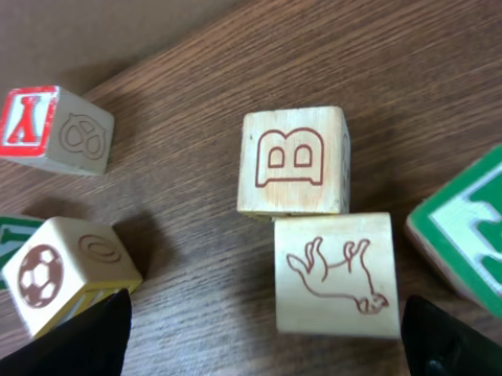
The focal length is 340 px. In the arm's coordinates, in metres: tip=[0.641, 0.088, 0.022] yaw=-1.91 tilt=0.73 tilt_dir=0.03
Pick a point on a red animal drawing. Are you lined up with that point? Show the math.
Red animal drawing: pixel (338, 274)
Where the gripper would land if it went straight down: (286, 304)
Gap right in the image: about 0.022 m
Gap up in the image: about 0.011 m
Image right, in the arm's axes = (cos(yaw), sin(yaw)) = (cos(-1.91), sin(-1.91)) = (-0.333, -0.943)
Image up, in the arm's axes = (-sin(yaw), cos(yaw)) = (0.943, -0.333)
Move = gap right * image right + gap up * image up = 0.022 * (-0.333, -0.943) + 0.011 * (0.943, -0.333) = (0.003, -0.024) m
New position = tip + move = (0.641, 0.088) + (0.003, -0.024) = (0.644, 0.064) m
Length of the move = sqrt(0.003^2 + (-0.024)^2) = 0.024 m
Lined up (within 0.02 m)? 0.024 >= 0.02, so no
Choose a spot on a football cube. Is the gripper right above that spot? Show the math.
Football cube: pixel (72, 268)
Where the gripper would land if it went straight down: (286, 304)
Gap right in the image: about -0.065 m
Gap up in the image: about 0.011 m
Image right, in the arm's axes = (cos(yaw), sin(yaw)) = (cos(-1.91), sin(-1.91)) = (-0.333, -0.943)
Image up, in the arm's axes = (-sin(yaw), cos(yaw)) = (0.943, -0.333)
Move = gap right * image right + gap up * image up = -0.065 * (-0.333, -0.943) + 0.011 * (0.943, -0.333) = (0.032, 0.058) m
New position = tip + move = (0.641, 0.088) + (0.032, 0.058) = (0.673, 0.146) m
Length of the move = sqrt(0.032^2 + 0.058^2) = 0.066 m
Lined up (within 0.02 m)? 0.066 >= 0.02, so no
